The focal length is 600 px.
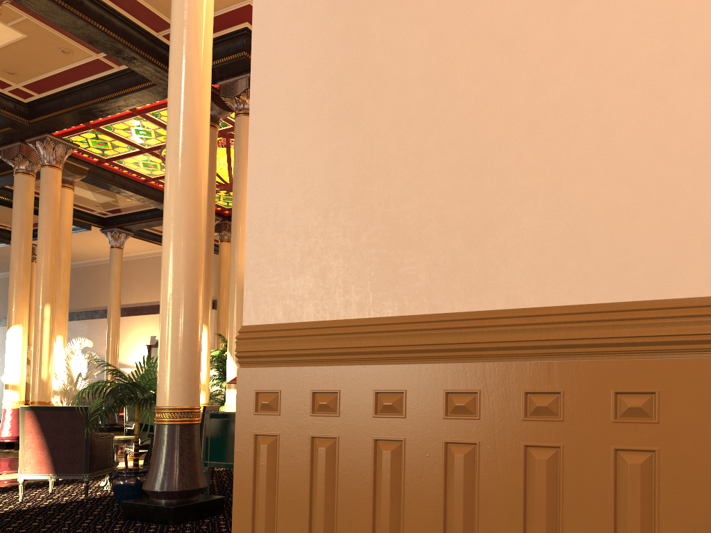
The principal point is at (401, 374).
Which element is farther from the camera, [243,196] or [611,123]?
[243,196]

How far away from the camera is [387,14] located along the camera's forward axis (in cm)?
261

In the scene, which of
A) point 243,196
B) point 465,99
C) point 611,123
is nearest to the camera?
point 611,123

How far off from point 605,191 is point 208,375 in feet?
27.5

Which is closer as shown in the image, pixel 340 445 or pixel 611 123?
pixel 611 123

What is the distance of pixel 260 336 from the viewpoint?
2.80 m

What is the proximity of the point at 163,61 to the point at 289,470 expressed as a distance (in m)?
8.68

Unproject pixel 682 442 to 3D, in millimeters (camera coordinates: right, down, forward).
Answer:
(931, 227, 2001)

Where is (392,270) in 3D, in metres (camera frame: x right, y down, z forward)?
(-0.05, -0.44, 2.54)

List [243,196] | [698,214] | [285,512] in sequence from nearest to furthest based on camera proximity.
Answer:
[698,214]
[285,512]
[243,196]

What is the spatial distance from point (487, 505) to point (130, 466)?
25.6 feet

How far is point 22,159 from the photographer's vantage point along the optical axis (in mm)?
11700

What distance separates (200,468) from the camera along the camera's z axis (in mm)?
5058

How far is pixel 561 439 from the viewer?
2177mm

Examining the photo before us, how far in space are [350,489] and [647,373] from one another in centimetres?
126

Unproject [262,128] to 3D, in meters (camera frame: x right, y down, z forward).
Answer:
(-0.69, -1.18, 2.89)

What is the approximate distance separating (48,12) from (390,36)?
7.50 meters

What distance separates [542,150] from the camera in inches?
89.6

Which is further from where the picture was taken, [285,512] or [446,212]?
[285,512]

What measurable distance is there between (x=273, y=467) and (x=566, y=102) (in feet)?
6.31

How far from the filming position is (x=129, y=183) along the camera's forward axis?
1431 cm

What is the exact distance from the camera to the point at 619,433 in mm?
2090

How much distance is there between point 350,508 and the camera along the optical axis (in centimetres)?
255
